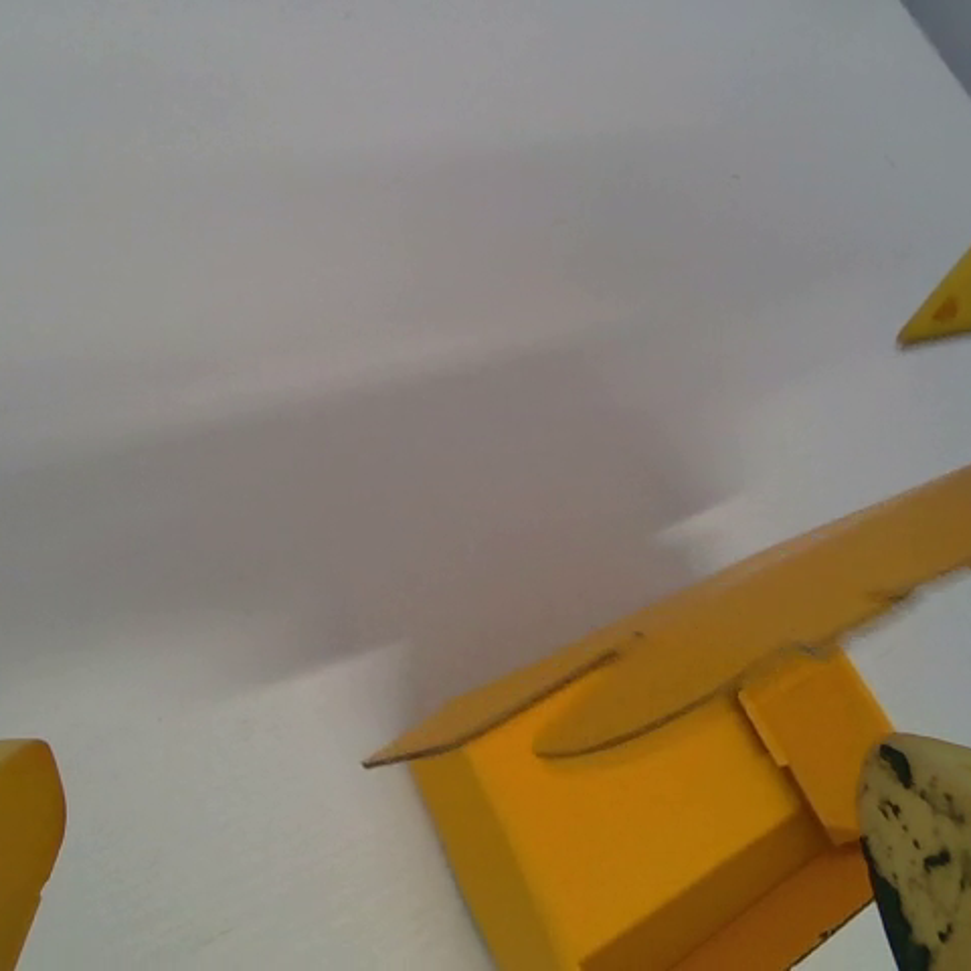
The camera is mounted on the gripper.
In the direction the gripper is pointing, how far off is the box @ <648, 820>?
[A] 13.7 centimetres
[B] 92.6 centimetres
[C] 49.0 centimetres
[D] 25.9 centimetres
A
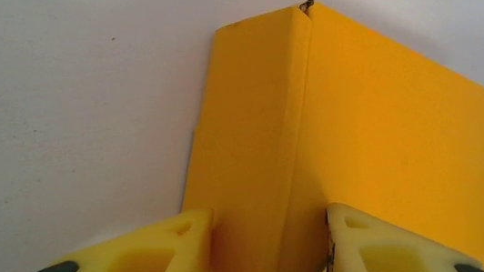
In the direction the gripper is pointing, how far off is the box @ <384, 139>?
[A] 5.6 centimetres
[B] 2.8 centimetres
B
